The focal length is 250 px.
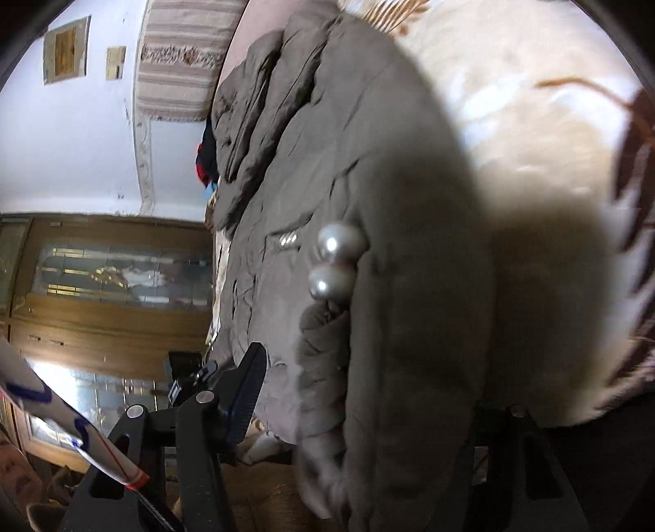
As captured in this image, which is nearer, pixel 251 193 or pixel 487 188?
pixel 487 188

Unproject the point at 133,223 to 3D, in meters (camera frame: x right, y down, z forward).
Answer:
(-1.194, -0.373, 1.220)

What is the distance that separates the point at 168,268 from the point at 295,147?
56.73 inches

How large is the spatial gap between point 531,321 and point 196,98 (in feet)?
3.029

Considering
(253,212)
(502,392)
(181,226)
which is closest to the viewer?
(502,392)

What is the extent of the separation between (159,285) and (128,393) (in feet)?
2.231

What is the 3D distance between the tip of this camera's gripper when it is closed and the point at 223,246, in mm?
715

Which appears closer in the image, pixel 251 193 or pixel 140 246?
pixel 251 193

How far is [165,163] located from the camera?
1.043 metres

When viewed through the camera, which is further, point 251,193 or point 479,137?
point 251,193

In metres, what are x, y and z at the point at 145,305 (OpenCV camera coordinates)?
(-1.037, 0.137, 1.201)

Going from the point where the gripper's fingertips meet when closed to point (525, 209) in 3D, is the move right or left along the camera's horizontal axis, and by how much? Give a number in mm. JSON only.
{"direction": "right", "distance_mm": 74}

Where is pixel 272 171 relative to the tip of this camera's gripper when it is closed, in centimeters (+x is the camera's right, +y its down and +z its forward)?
(-6.4, -17.4, 15.7)

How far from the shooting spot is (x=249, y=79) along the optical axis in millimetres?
259

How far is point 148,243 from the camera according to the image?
50.05 inches

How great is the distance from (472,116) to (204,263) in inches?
63.03

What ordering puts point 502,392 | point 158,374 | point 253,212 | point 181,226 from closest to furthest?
point 502,392 < point 253,212 < point 158,374 < point 181,226

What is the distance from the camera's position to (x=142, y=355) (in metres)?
1.111

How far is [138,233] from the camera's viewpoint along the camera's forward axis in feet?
4.060

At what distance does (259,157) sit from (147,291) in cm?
133.9

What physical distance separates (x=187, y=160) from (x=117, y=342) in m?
1.083

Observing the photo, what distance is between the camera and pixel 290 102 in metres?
0.229

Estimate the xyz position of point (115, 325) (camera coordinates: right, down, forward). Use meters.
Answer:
(-1.190, 0.245, 1.061)

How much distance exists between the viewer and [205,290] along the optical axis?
1.430 metres

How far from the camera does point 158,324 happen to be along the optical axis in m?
1.218

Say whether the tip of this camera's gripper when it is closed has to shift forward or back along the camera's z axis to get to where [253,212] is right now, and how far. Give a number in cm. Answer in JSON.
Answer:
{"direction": "forward", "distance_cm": 23.1}

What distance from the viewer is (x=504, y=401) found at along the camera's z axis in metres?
0.074
